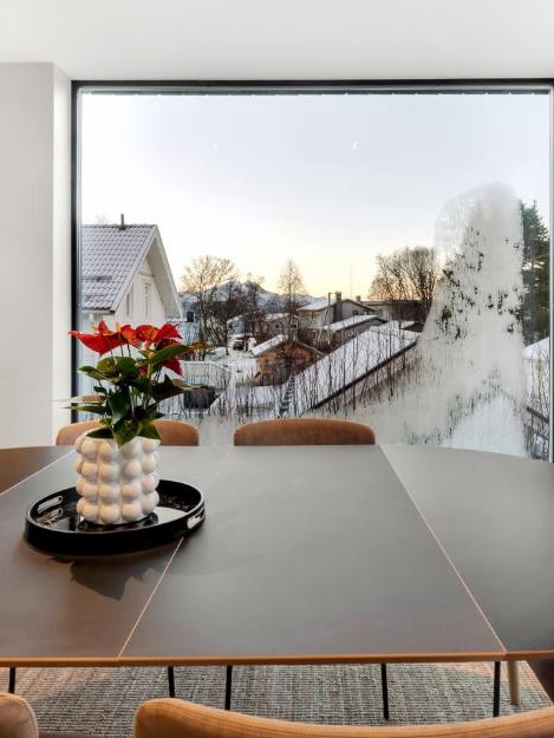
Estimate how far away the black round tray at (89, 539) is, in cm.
117.7
